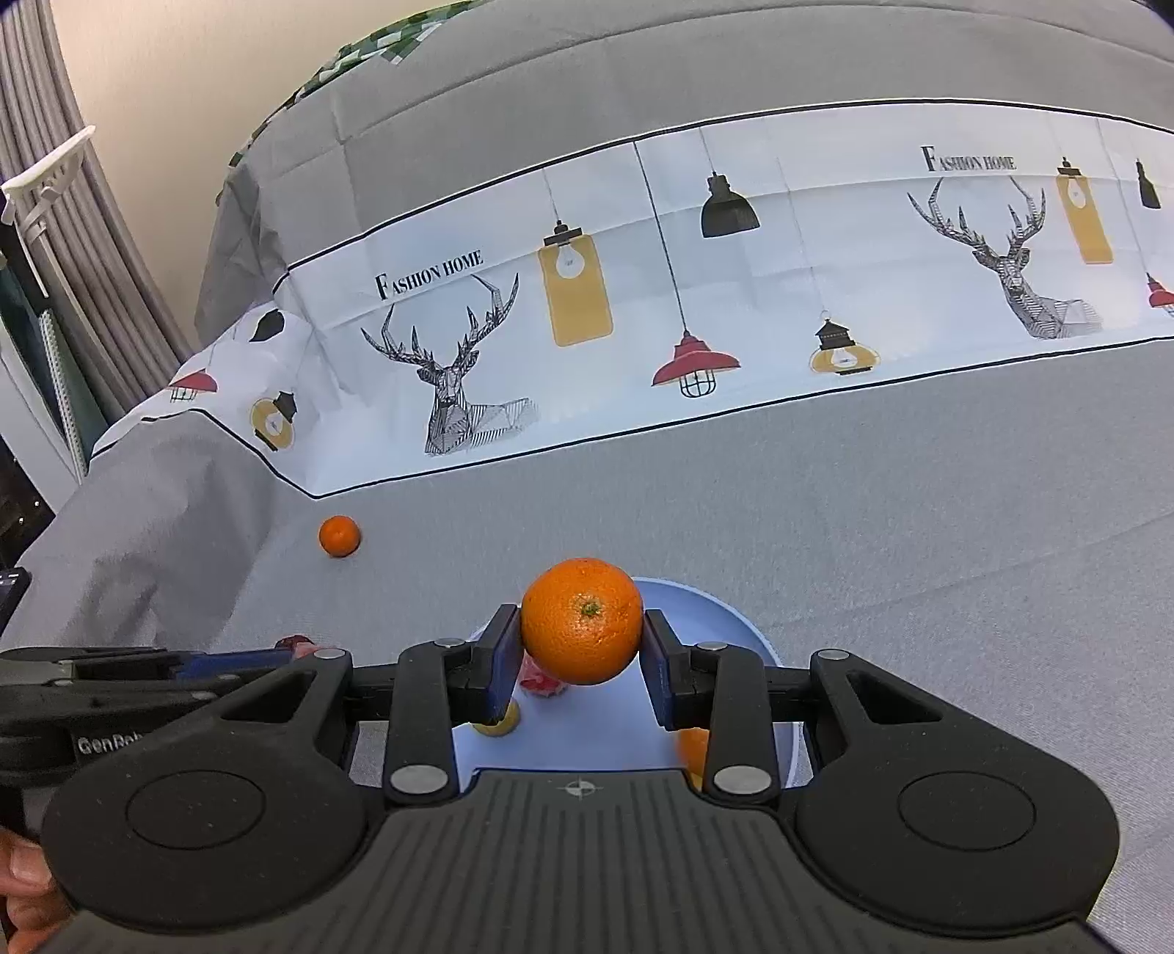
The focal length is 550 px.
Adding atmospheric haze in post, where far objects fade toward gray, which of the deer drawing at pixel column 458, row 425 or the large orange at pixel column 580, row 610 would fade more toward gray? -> the deer drawing
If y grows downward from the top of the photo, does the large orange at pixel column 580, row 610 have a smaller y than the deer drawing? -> no
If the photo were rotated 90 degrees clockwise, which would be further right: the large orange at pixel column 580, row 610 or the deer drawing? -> the deer drawing
